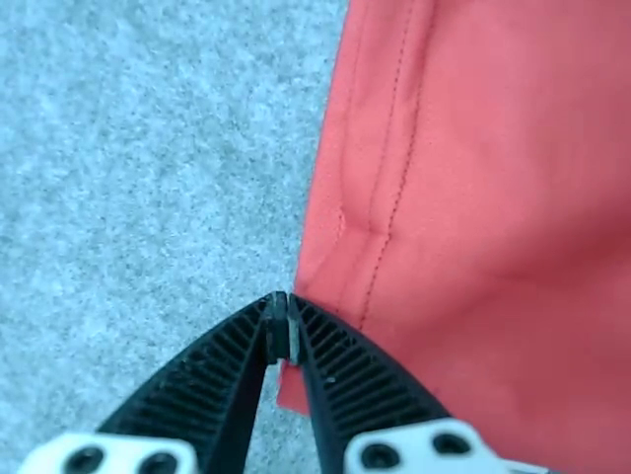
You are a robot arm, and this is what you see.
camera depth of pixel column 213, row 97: 138 mm
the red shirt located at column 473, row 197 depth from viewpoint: 127 mm
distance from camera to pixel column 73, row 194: 146 mm
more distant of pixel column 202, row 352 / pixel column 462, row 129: Pixel column 462, row 129
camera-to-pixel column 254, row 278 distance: 141 mm
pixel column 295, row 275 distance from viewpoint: 140 mm
